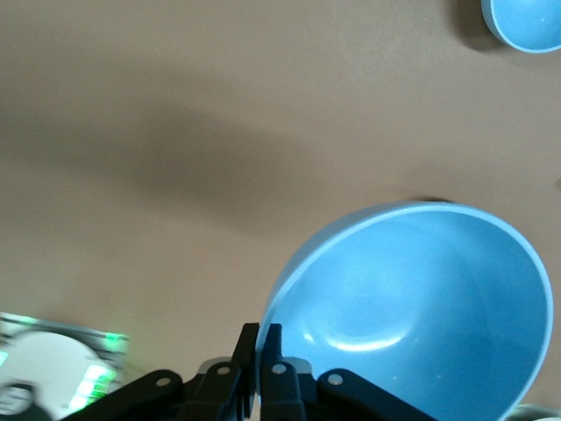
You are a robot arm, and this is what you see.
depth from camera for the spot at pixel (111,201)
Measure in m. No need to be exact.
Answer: 0.47
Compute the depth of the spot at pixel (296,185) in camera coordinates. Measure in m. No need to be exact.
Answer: 0.47
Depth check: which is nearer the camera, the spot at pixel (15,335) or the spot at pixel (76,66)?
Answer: spot at pixel (76,66)
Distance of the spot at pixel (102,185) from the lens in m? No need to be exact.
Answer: 0.46
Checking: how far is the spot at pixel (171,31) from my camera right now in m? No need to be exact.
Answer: 0.38
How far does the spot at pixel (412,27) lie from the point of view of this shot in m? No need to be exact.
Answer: 0.39
